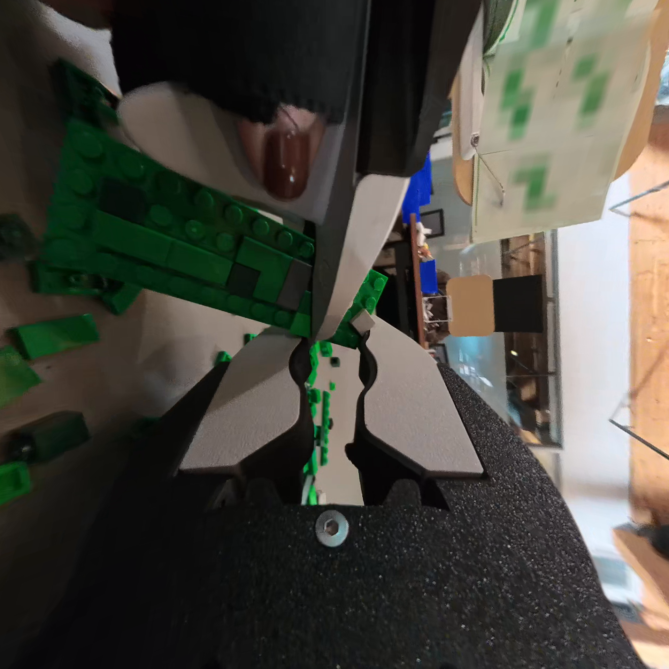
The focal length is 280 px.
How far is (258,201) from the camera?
0.069 meters

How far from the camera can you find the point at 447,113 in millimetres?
2195

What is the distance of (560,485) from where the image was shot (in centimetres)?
354.9

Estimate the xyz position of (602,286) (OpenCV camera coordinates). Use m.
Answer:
(2.996, -0.539, 3.136)

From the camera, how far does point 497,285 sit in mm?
1496

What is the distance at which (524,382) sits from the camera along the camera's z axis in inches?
141.36

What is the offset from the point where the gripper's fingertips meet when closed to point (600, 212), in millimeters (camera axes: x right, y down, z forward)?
(353, -153, 230)

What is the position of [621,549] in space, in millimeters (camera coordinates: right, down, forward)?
(3333, 2502, 3264)

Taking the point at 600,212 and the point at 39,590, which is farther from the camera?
the point at 600,212

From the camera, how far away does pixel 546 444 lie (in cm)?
359.4

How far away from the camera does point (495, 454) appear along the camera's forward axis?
0.066 metres

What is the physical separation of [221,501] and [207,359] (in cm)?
7.6

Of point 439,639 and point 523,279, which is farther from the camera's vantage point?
point 523,279

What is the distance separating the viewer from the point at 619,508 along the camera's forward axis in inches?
132.89

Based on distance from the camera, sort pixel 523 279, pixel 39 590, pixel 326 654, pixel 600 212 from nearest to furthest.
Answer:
1. pixel 326 654
2. pixel 39 590
3. pixel 600 212
4. pixel 523 279

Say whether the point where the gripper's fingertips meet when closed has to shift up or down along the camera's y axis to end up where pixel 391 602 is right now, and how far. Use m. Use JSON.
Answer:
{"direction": "down", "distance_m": 0.049}

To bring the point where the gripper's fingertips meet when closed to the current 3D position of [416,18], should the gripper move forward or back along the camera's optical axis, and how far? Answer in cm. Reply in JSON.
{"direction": "back", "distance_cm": 9.4}

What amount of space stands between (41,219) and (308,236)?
6.9cm

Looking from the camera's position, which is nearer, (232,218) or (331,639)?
(331,639)

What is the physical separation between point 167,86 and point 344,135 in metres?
0.035

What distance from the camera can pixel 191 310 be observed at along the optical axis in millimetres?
116

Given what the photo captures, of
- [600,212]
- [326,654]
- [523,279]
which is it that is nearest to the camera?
[326,654]

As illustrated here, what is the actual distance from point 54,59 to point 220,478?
0.117 metres

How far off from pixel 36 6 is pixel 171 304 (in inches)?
3.23

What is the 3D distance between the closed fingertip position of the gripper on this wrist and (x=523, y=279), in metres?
1.598

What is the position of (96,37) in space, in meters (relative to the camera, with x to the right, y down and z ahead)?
(-0.073, -0.091, 0.086)

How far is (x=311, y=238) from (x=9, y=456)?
9.3 centimetres
